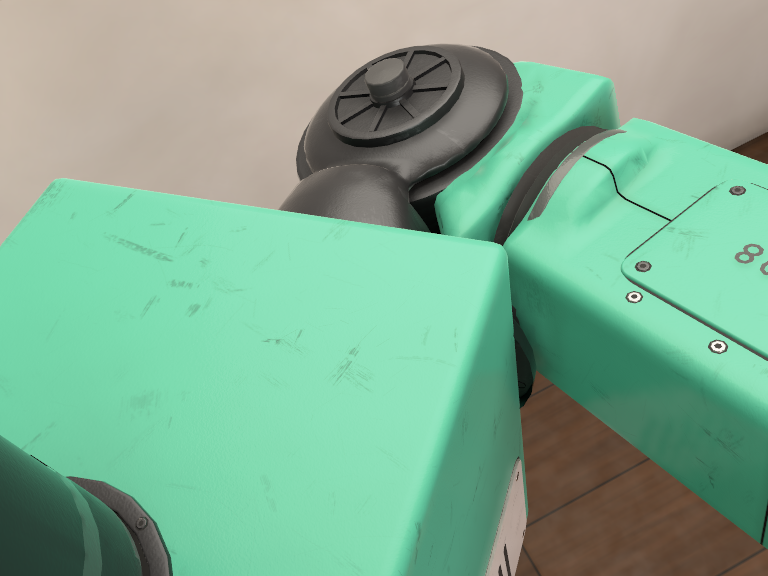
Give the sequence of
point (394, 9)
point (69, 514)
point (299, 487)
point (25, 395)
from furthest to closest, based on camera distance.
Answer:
point (394, 9), point (25, 395), point (299, 487), point (69, 514)

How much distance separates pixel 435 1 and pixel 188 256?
1.088m

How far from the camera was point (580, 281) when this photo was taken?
19.4 cm

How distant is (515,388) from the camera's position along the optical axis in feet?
0.778

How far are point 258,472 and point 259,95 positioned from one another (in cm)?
107.5

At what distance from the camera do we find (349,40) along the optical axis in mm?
1157

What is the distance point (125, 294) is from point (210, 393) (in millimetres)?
46

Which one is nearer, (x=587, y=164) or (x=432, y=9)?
(x=587, y=164)

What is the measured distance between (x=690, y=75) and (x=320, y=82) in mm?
900

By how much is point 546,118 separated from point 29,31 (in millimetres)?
928

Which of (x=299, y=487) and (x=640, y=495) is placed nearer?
(x=299, y=487)

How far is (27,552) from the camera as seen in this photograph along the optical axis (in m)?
0.110

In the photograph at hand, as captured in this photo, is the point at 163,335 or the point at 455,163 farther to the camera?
the point at 455,163

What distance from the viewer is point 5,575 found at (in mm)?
105

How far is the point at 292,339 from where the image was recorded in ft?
0.587

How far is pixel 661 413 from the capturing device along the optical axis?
19.0cm

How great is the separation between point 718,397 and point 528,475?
4.475 ft

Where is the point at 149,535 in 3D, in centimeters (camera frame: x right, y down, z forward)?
(-5.1, 5.4, 15.3)

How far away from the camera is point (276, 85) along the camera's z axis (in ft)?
3.798

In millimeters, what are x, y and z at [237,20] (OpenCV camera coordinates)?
(-219, -400, 1054)

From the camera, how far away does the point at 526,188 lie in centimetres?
22.3

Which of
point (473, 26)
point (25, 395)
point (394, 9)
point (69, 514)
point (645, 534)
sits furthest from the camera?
point (645, 534)

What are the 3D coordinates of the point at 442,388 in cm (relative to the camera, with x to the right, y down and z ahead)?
(1.3, 2.3, 16.3)
